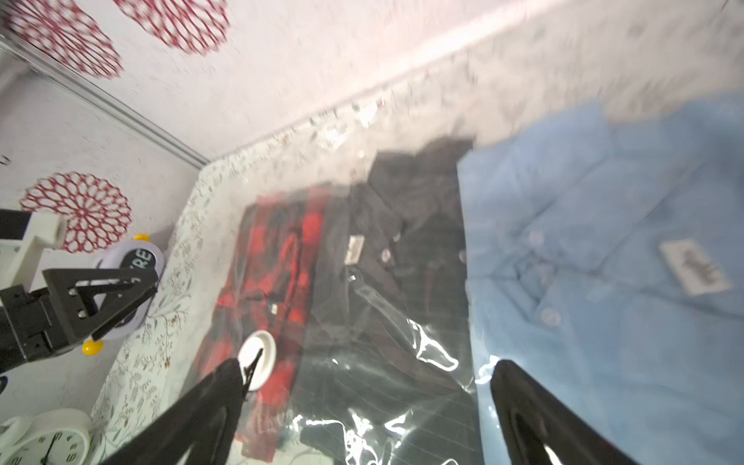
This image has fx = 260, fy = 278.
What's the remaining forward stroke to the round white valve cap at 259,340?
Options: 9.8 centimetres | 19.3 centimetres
19.3 centimetres
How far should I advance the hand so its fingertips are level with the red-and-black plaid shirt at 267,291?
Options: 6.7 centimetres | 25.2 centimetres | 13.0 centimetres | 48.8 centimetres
25.2 centimetres
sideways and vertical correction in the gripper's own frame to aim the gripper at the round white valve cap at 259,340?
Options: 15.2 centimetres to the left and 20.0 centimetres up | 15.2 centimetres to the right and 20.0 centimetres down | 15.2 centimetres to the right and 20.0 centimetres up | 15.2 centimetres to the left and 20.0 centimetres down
15.2 centimetres to the left and 20.0 centimetres down
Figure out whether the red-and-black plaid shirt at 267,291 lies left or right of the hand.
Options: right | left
left
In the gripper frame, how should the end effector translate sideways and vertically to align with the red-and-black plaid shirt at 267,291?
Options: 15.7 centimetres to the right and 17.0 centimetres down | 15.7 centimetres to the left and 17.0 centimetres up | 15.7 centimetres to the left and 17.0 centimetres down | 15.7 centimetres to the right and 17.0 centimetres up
15.7 centimetres to the left and 17.0 centimetres down
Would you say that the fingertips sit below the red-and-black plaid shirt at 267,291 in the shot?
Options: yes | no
yes
